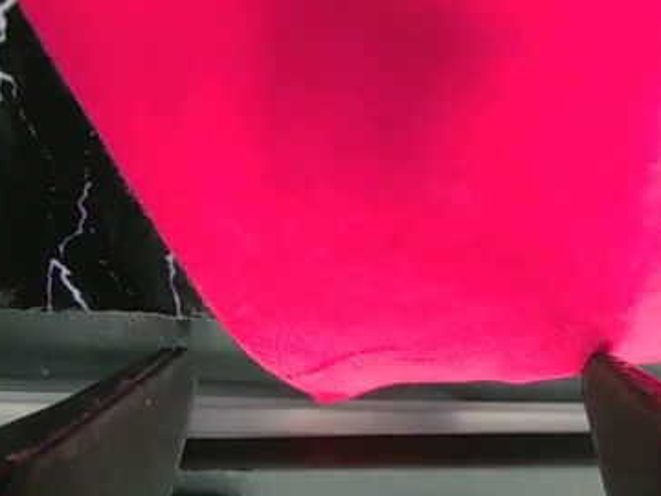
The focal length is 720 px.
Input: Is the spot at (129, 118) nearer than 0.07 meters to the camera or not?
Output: no
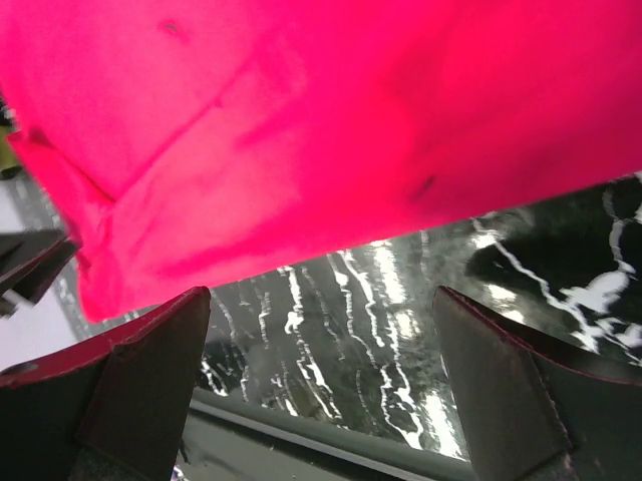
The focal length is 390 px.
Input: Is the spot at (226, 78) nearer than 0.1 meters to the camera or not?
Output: no
